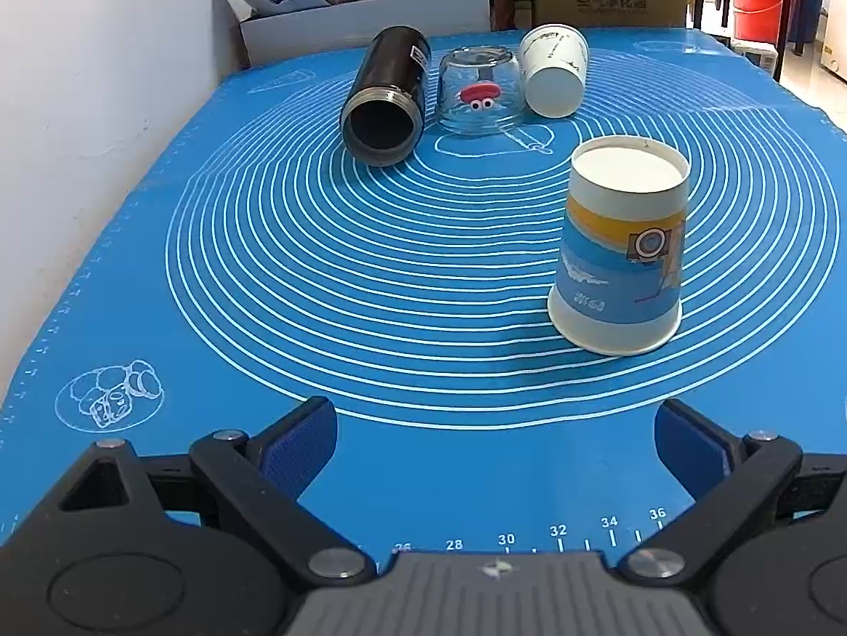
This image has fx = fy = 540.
the white paper cup at (619, 264) measured length ... 10.1 cm
object width the white paper cup at (619, 264) ... 5.3 cm
the white paper cup at (619, 264) depth ... 22.3 cm
